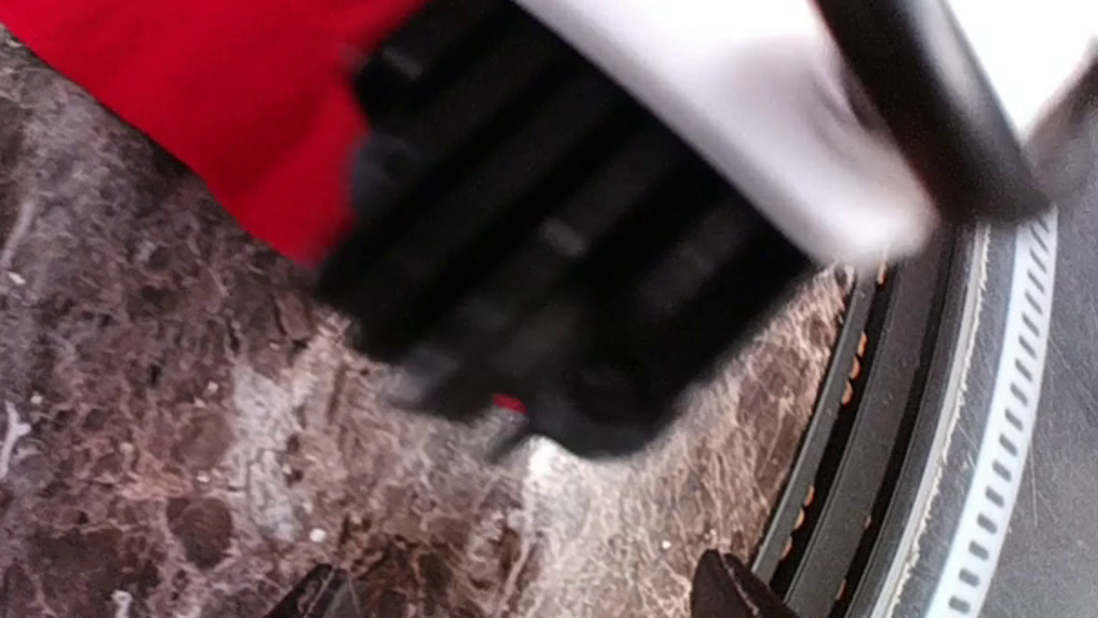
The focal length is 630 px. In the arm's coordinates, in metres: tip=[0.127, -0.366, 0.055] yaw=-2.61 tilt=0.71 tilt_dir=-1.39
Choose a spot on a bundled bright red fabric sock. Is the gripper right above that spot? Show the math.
Bundled bright red fabric sock: pixel (213, 6)
Spot straight below the gripper: (468, 537)
Error right in the image ~ -0.066 m
Error up in the image ~ 0.122 m
Image right, in the arm's axes = (cos(yaw), sin(yaw)) = (cos(-2.61), sin(-2.61)) = (-0.862, -0.507)
Image up, in the arm's axes = (-sin(yaw), cos(yaw)) = (0.507, -0.862)
Move = error right * image right + error up * image up = -0.066 * (-0.862, -0.507) + 0.122 * (0.507, -0.862) = (0.119, -0.072) m
Target = tip + move = (0.127, -0.366) + (0.119, -0.072) = (0.246, -0.438) m
Distance to move = sqrt(0.119**2 + (-0.072)**2) = 0.139 m
Lined up (within 0.02 m)? 0.139 >= 0.02, so no
